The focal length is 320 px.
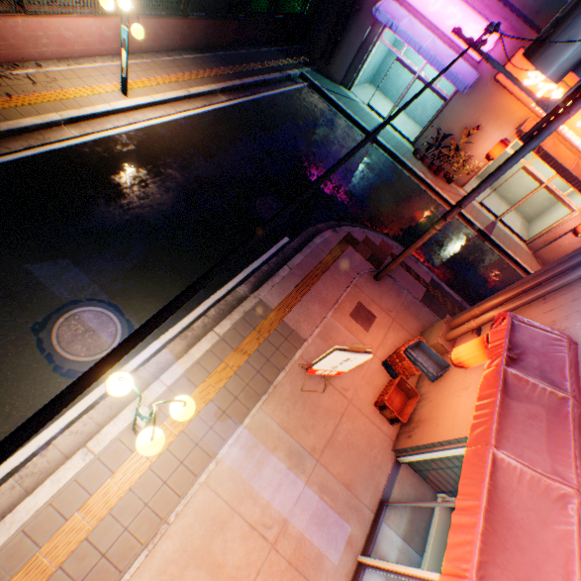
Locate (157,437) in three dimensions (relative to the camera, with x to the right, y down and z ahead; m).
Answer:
(-1.40, 1.56, 3.38)

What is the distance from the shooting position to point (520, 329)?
4992mm

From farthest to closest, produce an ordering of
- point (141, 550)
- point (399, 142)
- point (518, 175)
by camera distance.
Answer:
point (518, 175) → point (399, 142) → point (141, 550)

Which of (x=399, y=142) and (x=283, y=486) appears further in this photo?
(x=399, y=142)

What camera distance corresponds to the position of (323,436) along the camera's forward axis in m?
6.37

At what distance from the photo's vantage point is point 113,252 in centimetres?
675

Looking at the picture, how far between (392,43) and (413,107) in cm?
329

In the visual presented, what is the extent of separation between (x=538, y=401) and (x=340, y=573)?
4.26m

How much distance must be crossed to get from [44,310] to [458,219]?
15.4m

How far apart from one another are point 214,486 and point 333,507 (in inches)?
88.1

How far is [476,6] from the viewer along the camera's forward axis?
40.1 feet

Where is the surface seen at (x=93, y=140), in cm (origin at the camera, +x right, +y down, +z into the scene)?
(-495, -378, 806)

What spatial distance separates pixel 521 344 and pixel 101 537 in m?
6.66

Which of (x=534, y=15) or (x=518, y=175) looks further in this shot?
(x=518, y=175)

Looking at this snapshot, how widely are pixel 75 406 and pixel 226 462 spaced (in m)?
2.61

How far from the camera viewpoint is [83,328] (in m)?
5.79

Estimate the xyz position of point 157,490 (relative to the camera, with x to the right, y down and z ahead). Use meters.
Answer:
(-2.02, 3.06, 4.87)

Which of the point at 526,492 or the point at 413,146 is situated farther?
the point at 413,146

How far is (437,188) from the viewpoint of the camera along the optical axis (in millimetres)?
14762

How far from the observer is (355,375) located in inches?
293

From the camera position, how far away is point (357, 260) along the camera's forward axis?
31.6 feet

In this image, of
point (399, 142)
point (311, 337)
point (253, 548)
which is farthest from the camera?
point (399, 142)

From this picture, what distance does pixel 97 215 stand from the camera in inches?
278
